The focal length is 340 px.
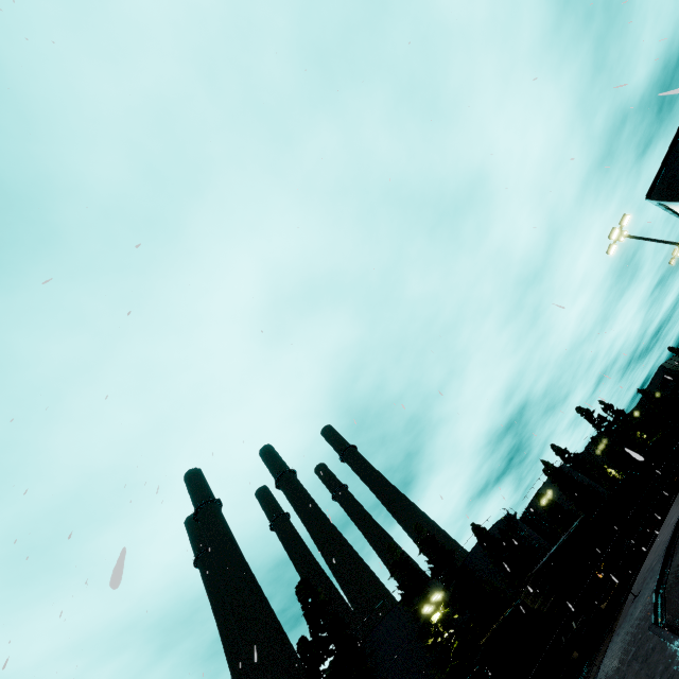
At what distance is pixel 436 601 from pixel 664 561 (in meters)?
18.4

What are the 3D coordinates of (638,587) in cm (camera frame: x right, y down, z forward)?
(2037, 1690, 2316)

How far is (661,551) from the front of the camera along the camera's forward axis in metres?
23.3

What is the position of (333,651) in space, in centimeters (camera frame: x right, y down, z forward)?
(-52, 2758, 2997)

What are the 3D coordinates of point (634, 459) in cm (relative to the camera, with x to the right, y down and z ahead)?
(5426, 2211, 6234)

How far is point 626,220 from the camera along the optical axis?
20.9 meters

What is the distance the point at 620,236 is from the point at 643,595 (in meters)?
21.5

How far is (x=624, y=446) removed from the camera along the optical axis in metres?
74.2

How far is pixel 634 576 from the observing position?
27.9 m

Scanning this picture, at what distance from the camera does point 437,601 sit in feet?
104

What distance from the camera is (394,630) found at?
3466 centimetres

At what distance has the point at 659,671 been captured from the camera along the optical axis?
10375 mm

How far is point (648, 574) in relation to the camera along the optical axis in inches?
882

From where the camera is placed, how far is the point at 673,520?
1062 inches
